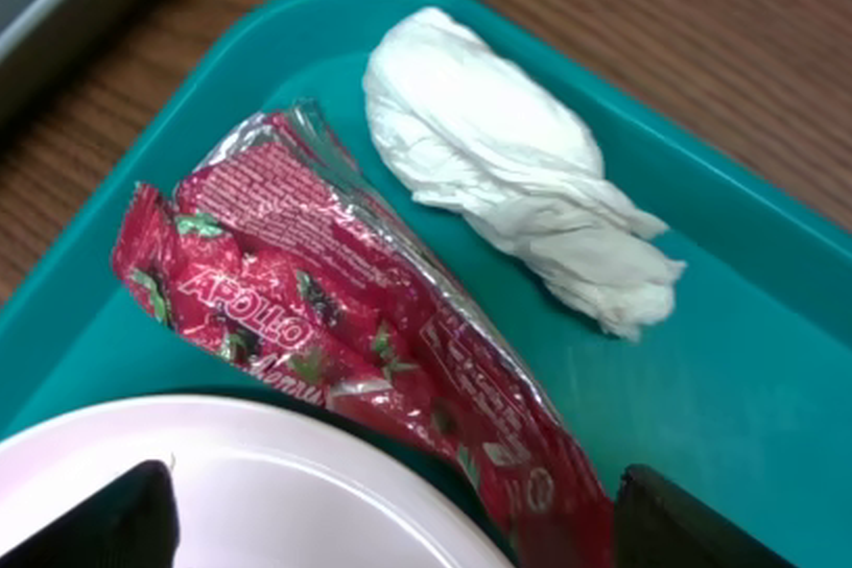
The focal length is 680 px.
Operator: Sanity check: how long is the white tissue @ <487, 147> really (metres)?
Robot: Estimated 0.09 m.
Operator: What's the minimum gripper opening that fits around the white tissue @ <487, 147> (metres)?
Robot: I'd estimate 0.03 m.
